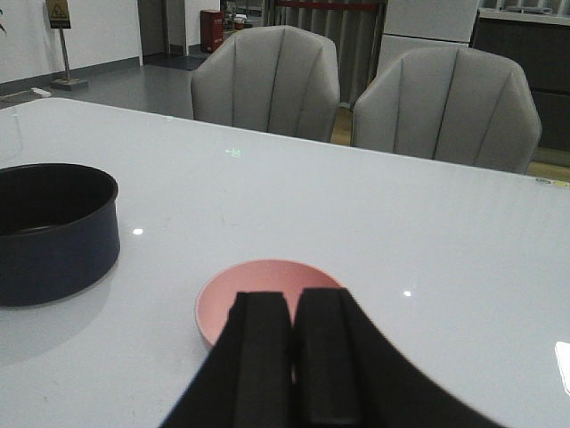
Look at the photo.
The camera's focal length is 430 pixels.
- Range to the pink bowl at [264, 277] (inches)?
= 17.2
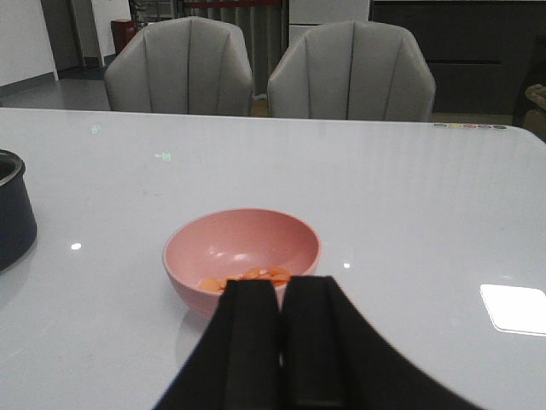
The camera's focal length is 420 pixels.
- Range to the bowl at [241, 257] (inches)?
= 16.8
